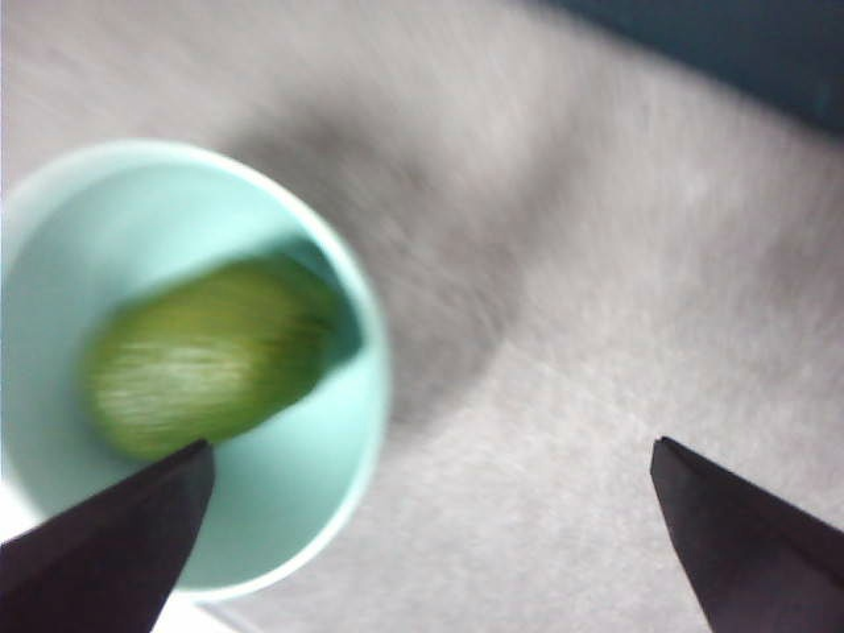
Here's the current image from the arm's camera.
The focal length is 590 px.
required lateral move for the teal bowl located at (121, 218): Left
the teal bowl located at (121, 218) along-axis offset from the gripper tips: 7 cm
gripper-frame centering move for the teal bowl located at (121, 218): Left: 9 cm, up: 3 cm
